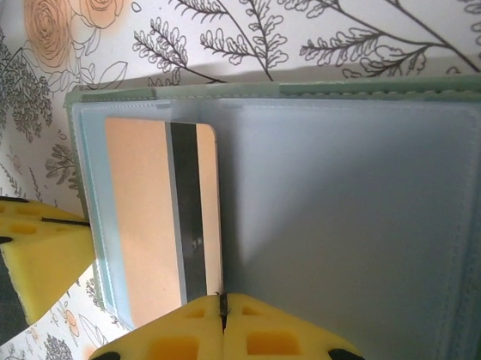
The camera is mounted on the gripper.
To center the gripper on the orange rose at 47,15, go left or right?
left

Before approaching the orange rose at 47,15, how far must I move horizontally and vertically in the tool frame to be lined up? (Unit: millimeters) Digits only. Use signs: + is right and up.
(-73, 77)

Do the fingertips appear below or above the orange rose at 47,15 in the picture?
below

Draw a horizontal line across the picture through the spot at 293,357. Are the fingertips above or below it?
above

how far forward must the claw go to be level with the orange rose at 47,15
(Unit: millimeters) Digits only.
89

